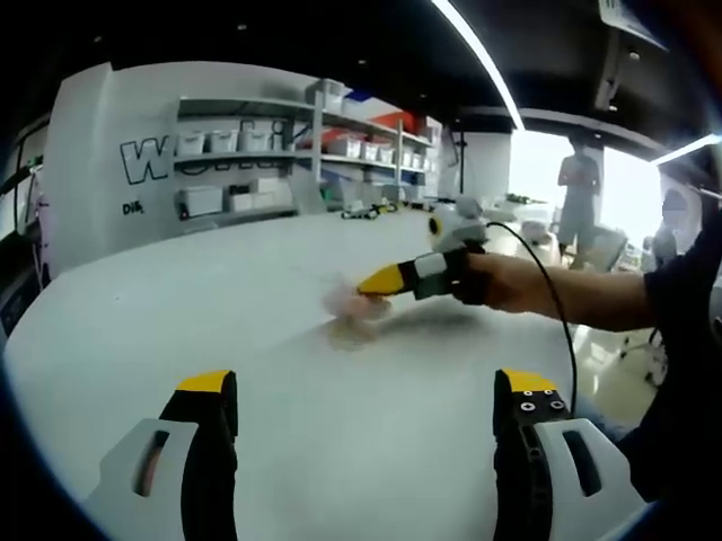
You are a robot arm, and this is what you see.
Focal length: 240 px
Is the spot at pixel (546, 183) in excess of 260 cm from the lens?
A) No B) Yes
B)
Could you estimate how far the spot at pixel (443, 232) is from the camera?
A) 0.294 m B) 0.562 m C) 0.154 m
A)
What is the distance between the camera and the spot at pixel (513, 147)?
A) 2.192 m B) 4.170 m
B)
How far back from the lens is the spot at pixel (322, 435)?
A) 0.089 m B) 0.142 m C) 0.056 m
B)
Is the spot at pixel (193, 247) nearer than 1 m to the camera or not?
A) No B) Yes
B)
